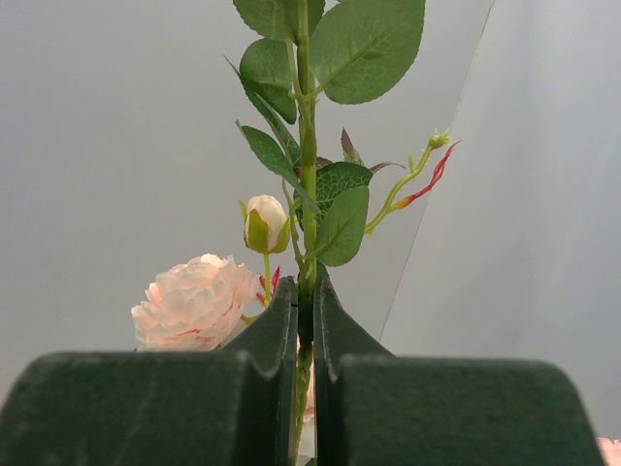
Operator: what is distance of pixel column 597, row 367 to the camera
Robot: 333 millimeters
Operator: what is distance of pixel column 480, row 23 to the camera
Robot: 524 millimeters
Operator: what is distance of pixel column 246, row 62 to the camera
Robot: 135 millimeters
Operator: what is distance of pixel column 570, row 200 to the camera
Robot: 382 millimeters
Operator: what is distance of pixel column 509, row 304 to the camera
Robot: 427 millimeters
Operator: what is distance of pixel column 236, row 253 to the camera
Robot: 541 millimeters
